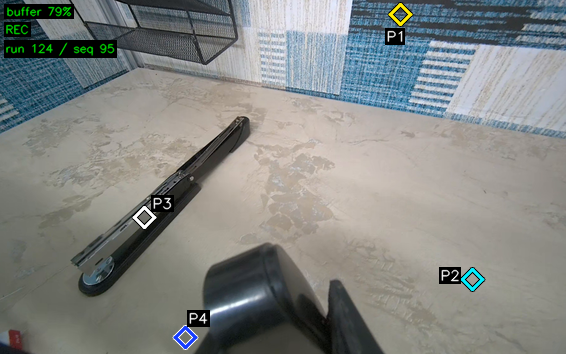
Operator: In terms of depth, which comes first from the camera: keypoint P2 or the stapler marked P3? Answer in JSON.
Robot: {"result": "keypoint P2"}
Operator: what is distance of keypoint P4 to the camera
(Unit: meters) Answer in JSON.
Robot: {"result_m": 0.190}
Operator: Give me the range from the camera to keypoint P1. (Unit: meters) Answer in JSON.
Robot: {"result_m": 0.355}
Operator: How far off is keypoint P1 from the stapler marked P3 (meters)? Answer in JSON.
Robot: {"result_m": 0.479}
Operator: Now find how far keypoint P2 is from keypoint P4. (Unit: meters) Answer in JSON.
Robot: {"result_m": 0.276}
